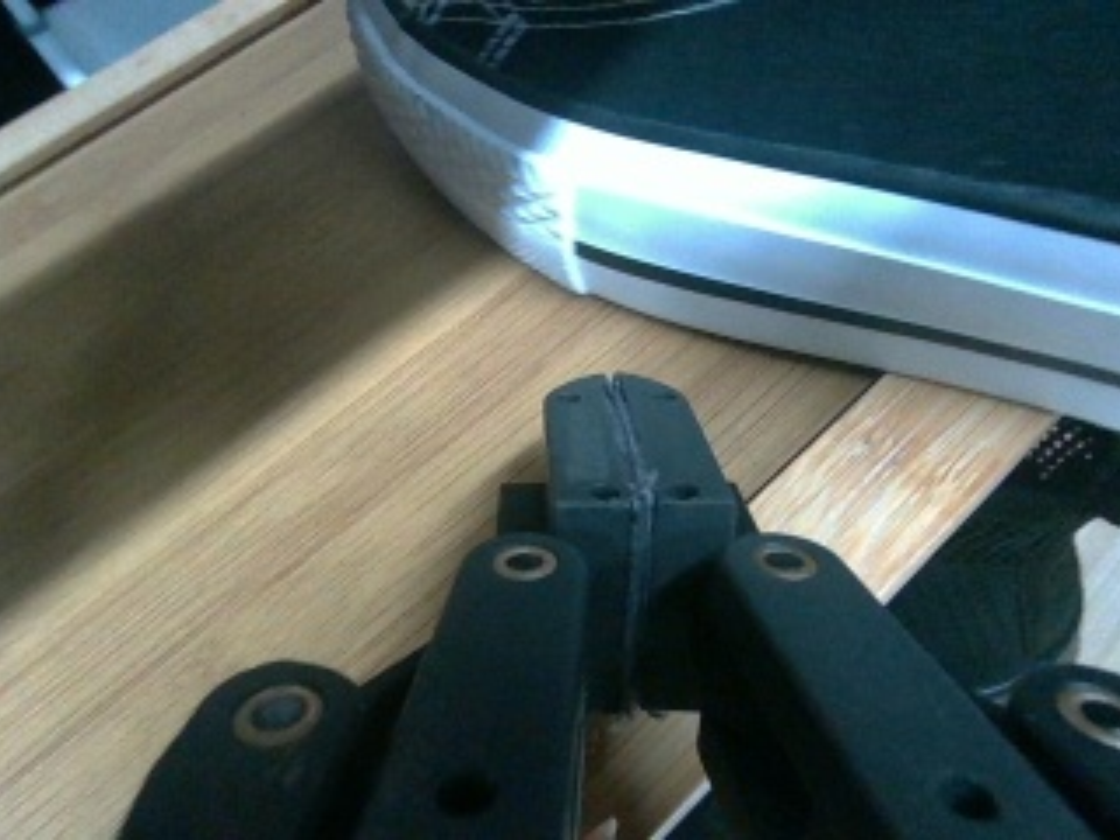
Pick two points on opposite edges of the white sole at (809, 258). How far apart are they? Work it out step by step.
Real size: about 2.4 cm
Endpoints: (782, 348), (833, 184)
Size in pixels = sqrt((833 - 782)^2 + (348 - 184)^2) = 172 px
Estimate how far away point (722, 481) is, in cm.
7.7
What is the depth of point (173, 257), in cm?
15.9
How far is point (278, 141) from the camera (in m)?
0.17
